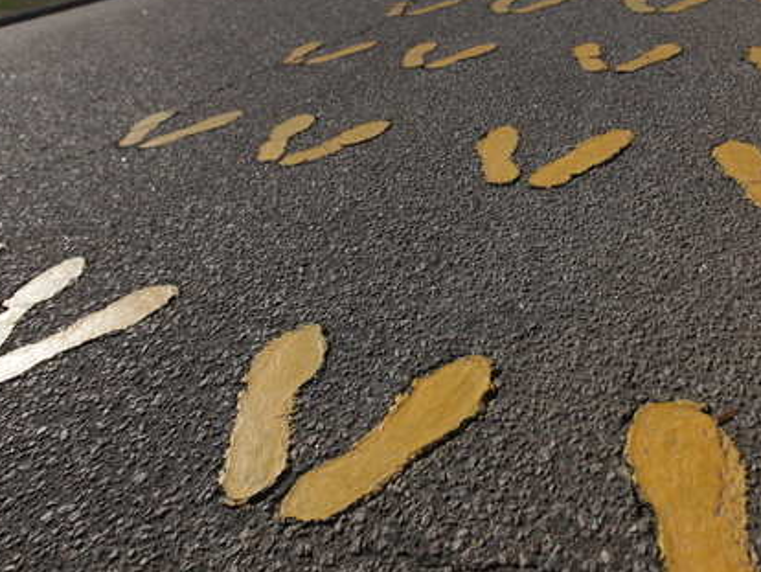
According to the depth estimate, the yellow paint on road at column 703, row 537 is 64.3 centimetres from the camera.
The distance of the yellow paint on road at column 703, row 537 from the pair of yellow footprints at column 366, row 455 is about 30.2 centimetres.
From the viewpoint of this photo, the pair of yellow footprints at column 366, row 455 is 72.2 centimetres away.
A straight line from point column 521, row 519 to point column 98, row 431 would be 42.9 centimetres long.
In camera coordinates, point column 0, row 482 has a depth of 74.4 centimetres.
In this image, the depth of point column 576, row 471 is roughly 69.2 centimetres.
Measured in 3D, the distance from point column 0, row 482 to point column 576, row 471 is 54.1 centimetres.
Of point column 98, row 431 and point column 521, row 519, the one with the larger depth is point column 98, row 431.
